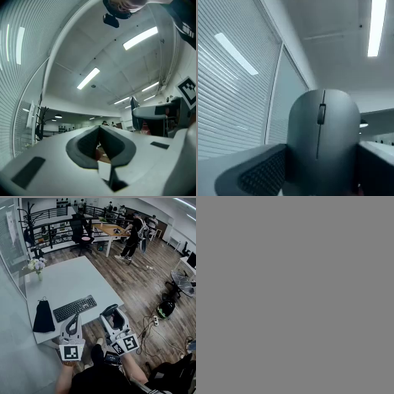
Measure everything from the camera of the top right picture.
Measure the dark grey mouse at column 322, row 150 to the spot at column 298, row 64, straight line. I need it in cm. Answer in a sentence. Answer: From the dark grey mouse at column 322, row 150 to the spot at column 298, row 64 it is 185.6 cm.
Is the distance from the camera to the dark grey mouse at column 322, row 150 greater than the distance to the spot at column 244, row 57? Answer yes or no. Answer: No
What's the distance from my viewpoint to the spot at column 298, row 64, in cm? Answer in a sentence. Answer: From where the picture was taken, the spot at column 298, row 64 is about 187.4 cm away.
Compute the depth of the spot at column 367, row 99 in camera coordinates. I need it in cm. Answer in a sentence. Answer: Looking through the camera, the spot at column 367, row 99 is about 278.3 cm away.
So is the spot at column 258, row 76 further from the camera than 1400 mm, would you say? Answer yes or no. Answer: No
